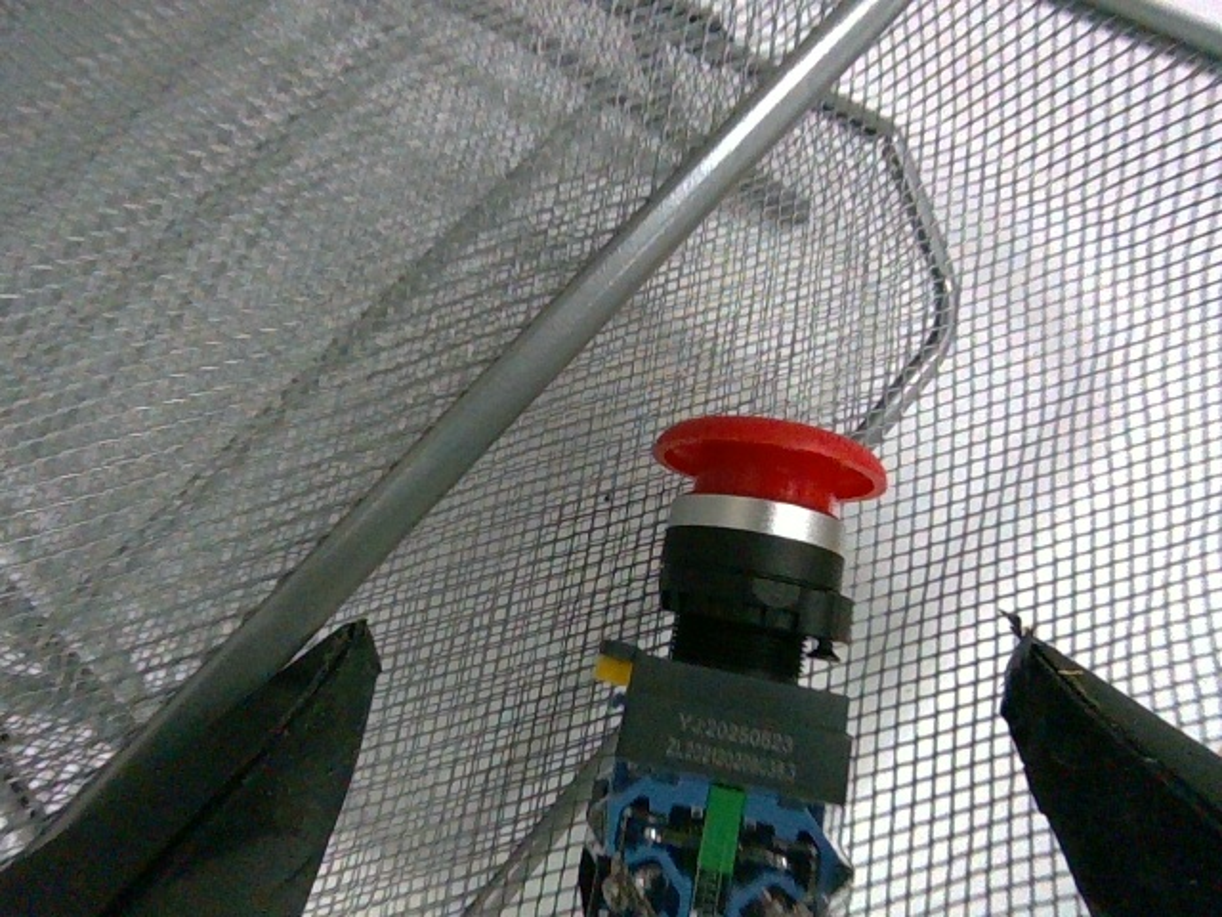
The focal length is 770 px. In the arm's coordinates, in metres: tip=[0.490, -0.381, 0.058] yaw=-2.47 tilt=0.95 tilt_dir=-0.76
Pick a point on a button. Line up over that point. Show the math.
Button: pixel (770, 461)
Spot straight below the gripper: (680, 639)
Error right in the picture ≈ 0.014 m
Error up in the picture ≈ 0.024 m
Picture right, in the arm's axes = (cos(yaw), sin(yaw)) = (cos(-2.47), sin(-2.47)) = (-0.783, -0.622)
Picture up, in the arm's axes = (-sin(yaw), cos(yaw)) = (0.622, -0.783)
Move = error right * picture right + error up * picture up = 0.014 * (-0.783, -0.622) + 0.024 * (0.622, -0.783) = (0.004, -0.028) m
Target = tip + move = (0.490, -0.381) + (0.004, -0.028) = (0.494, -0.409) m
Length of the move = sqrt(0.004^2 + (-0.028)^2) = 0.028 m
Lined up before moving (within 0.02 m)? 0.028 >= 0.02, so no
